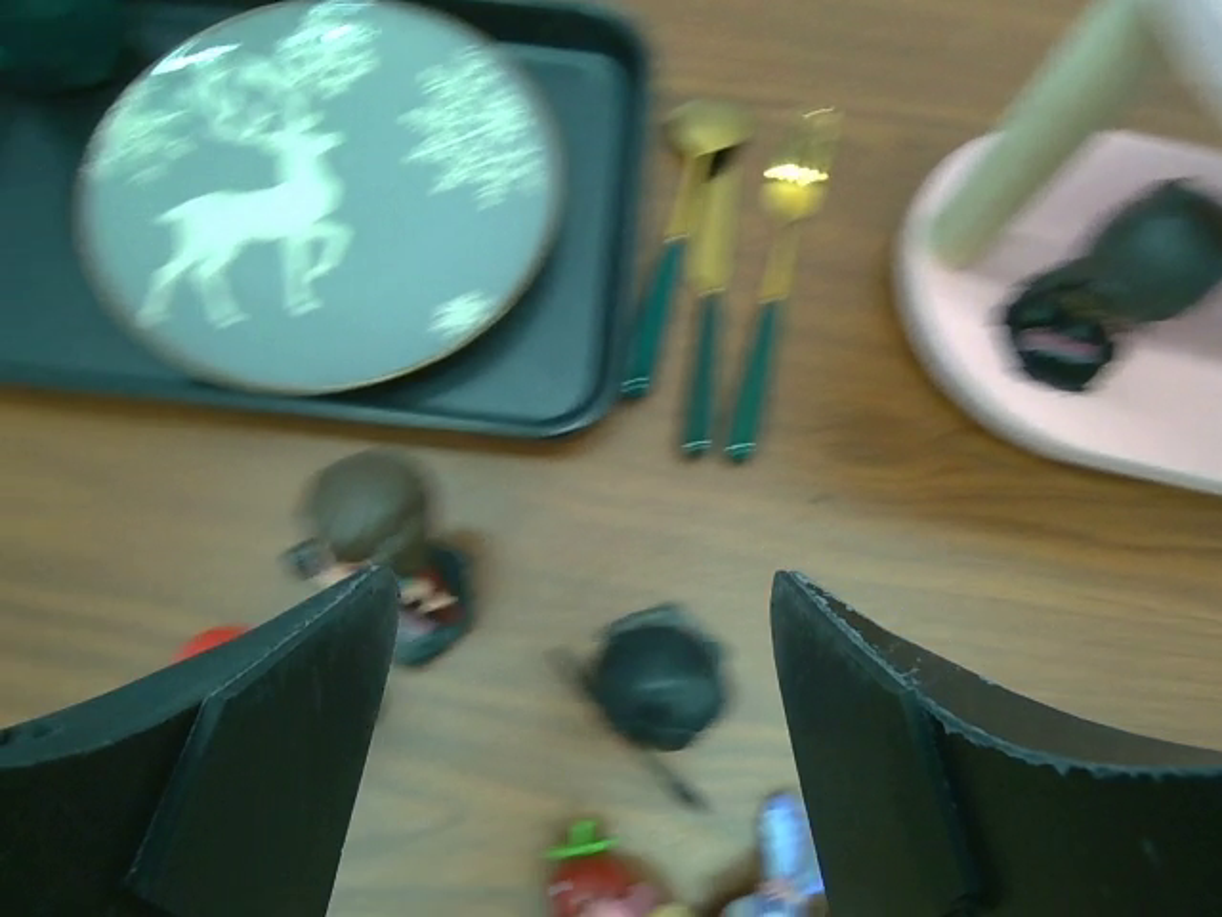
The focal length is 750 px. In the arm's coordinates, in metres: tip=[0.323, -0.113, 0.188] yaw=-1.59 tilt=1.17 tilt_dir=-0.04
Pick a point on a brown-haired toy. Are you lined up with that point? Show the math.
Brown-haired toy: pixel (373, 535)
Going straight down, the gripper lands at: (577, 654)
Offset right in the picture ≈ -0.064 m
Offset up in the picture ≈ 0.029 m
Picture right, in the arm's axes = (cos(yaw), sin(yaw)) = (cos(-1.59), sin(-1.59)) = (-0.019, -1.000)
Picture up, in the arm's axes = (-sin(yaw), cos(yaw)) = (1.000, -0.019)
Move = offset right * picture right + offset up * picture up = -0.064 * (-0.019, -1.000) + 0.029 * (1.000, -0.019) = (0.030, 0.063) m
Target = tip + move = (0.323, -0.113) + (0.030, 0.063) = (0.353, -0.050) m
Distance to move = sqrt(0.030^2 + 0.063^2) = 0.070 m
Lined up (within 0.02 m)? 0.070 >= 0.02, so no
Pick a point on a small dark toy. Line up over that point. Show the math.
Small dark toy: pixel (655, 673)
Going straight down, the gripper lands at: (577, 654)
Offset right in the picture ≈ 0.023 m
Offset up in the picture ≈ -0.013 m
Picture right, in the arm's axes = (cos(yaw), sin(yaw)) = (cos(-1.59), sin(-1.59)) = (-0.019, -1.000)
Picture up, in the arm's axes = (-sin(yaw), cos(yaw)) = (1.000, -0.019)
Move = offset right * picture right + offset up * picture up = 0.023 * (-0.019, -1.000) + (-0.013) * (1.000, -0.019) = (-0.013, -0.023) m
Target = tip + move = (0.323, -0.113) + (-0.013, -0.023) = (0.310, -0.136) m
Distance to move = sqrt((-0.013)^2 + (-0.023)^2) = 0.026 m
Lined up before the move (within 0.02 m)? 0.026 >= 0.02, so no
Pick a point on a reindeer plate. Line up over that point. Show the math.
Reindeer plate: pixel (316, 191)
Going straight down, the gripper lands at: (577, 654)
Offset right in the picture ≈ -0.130 m
Offset up in the picture ≈ 0.216 m
Picture right, in the arm's axes = (cos(yaw), sin(yaw)) = (cos(-1.59), sin(-1.59)) = (-0.019, -1.000)
Picture up, in the arm's axes = (-sin(yaw), cos(yaw)) = (1.000, -0.019)
Move = offset right * picture right + offset up * picture up = -0.130 * (-0.019, -1.000) + 0.216 * (1.000, -0.019) = (0.218, 0.126) m
Target = tip + move = (0.323, -0.113) + (0.218, 0.126) = (0.541, 0.013) m
Distance to move = sqrt(0.218^2 + 0.126^2) = 0.252 m
Lined up before the move (within 0.02 m)? 0.252 >= 0.02, so no
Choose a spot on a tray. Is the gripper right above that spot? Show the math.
Tray: pixel (596, 373)
Going straight down, the gripper lands at: (577, 654)
Offset right in the picture ≈ 0.008 m
Offset up in the picture ≈ 0.125 m
Picture right, in the arm's axes = (cos(yaw), sin(yaw)) = (cos(-1.59), sin(-1.59)) = (-0.019, -1.000)
Picture up, in the arm's axes = (-sin(yaw), cos(yaw)) = (1.000, -0.019)
Move = offset right * picture right + offset up * picture up = 0.008 * (-0.019, -1.000) + 0.125 * (1.000, -0.019) = (0.125, -0.010) m
Target = tip + move = (0.323, -0.113) + (0.125, -0.010) = (0.448, -0.123) m
Distance to move = sqrt(0.125^2 + (-0.010)^2) = 0.125 m
Lined up (within 0.02 m)? 0.125 >= 0.02, so no
